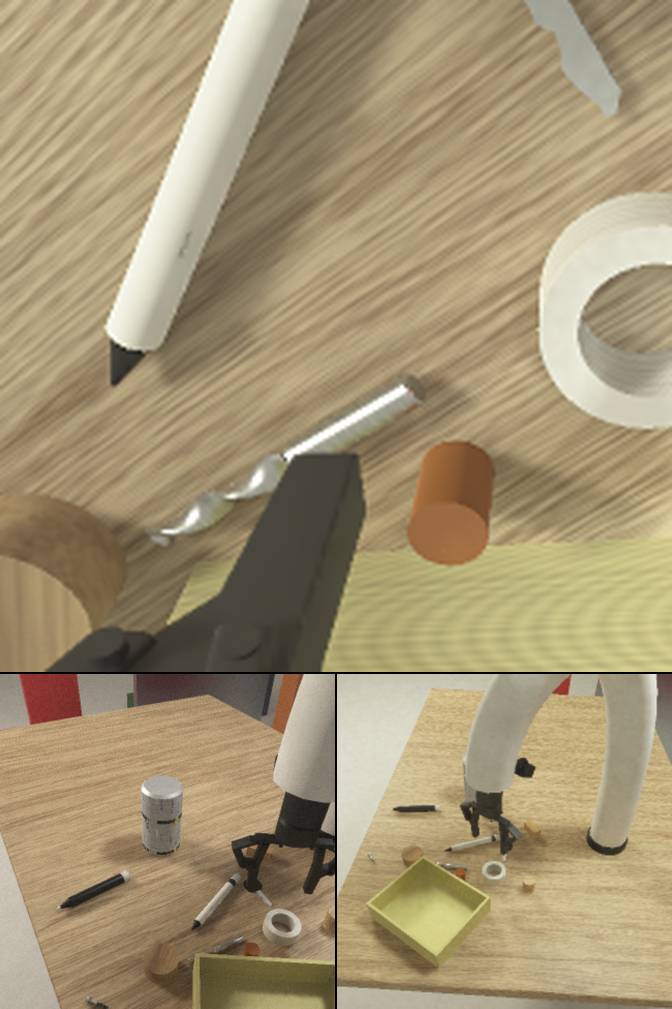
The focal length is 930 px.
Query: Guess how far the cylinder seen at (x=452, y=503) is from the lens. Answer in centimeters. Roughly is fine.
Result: 21 centimetres
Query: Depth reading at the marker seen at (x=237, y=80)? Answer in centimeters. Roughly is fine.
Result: 19 centimetres
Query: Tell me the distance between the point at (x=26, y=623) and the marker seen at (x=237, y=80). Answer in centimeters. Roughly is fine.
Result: 15 centimetres
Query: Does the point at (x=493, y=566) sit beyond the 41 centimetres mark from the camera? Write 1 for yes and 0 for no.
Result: 0
